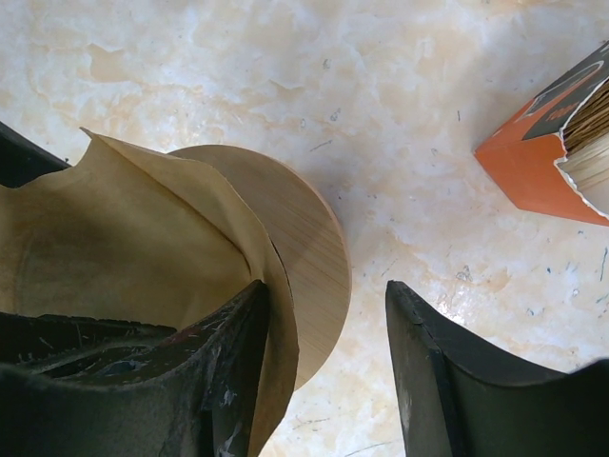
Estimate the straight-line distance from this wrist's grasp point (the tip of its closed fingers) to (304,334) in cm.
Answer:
4.2

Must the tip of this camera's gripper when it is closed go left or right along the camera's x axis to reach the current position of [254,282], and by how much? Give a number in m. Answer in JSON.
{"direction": "left", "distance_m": 0.026}

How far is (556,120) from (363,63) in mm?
165

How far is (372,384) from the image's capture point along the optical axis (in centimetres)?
32.3

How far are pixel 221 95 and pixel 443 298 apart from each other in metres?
0.23

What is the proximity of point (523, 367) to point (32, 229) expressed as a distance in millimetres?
143

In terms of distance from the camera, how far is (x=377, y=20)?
30.0 cm

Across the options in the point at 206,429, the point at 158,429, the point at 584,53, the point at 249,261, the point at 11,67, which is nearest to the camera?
the point at 158,429

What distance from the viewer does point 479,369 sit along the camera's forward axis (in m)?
0.07

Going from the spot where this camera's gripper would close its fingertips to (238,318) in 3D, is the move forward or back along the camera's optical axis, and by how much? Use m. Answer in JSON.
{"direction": "back", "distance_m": 0.041}

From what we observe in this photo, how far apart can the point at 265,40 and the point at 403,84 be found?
4.35 inches

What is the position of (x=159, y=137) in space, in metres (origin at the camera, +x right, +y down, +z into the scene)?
(-0.115, -0.073, 0.340)

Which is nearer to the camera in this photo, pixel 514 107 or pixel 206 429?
pixel 206 429

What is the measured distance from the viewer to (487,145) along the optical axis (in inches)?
10.69

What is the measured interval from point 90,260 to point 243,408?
79 millimetres

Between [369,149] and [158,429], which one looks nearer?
[158,429]

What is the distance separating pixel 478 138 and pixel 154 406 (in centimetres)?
29.3

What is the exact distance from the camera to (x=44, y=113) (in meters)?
0.36

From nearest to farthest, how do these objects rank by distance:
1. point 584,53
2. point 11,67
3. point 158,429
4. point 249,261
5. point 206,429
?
point 158,429 → point 206,429 → point 249,261 → point 584,53 → point 11,67

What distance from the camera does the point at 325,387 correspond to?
1.085 feet

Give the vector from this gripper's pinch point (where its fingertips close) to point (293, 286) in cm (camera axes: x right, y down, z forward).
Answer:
(-1.3, 0.3, 3.1)

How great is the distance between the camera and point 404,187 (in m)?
0.31

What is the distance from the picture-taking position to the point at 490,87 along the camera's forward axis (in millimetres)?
289

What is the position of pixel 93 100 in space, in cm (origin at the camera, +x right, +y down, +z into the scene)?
(-17.0, -10.4, 34.8)

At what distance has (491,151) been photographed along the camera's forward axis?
25.4 centimetres

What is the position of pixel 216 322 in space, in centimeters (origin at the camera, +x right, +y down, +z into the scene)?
(-2.1, 2.3, 10.3)

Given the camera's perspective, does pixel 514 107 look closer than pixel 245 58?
Yes
